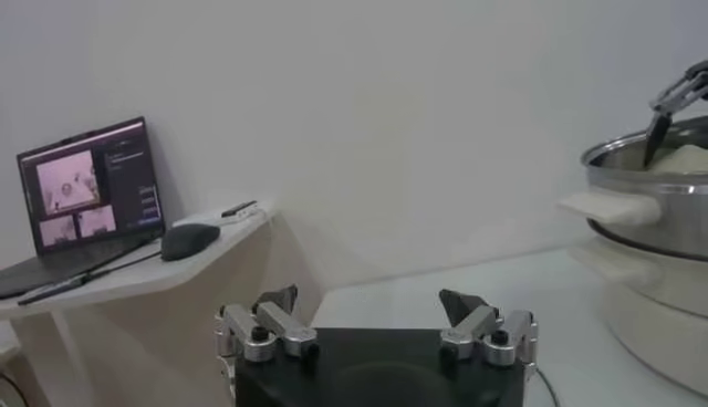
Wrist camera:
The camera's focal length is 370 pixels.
distance from camera to point (114, 48) = 0.770 m
point (352, 264) depth (from camera) = 0.774 m
measured depth of the laptop located at (89, 188) = 0.819 m
point (132, 342) or point (188, 95) nearer camera = point (188, 95)
camera-to-point (106, 389) distance = 0.995 m
